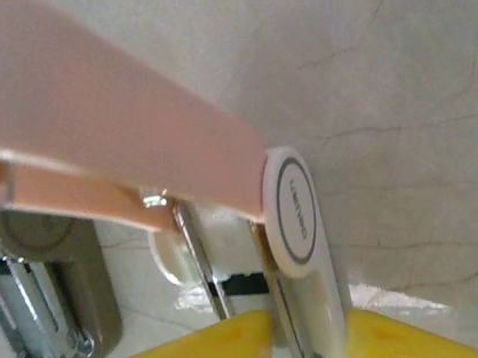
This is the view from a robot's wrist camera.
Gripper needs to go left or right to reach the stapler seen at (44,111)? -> left
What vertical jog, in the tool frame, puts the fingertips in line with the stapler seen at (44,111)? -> up by 5.9 cm
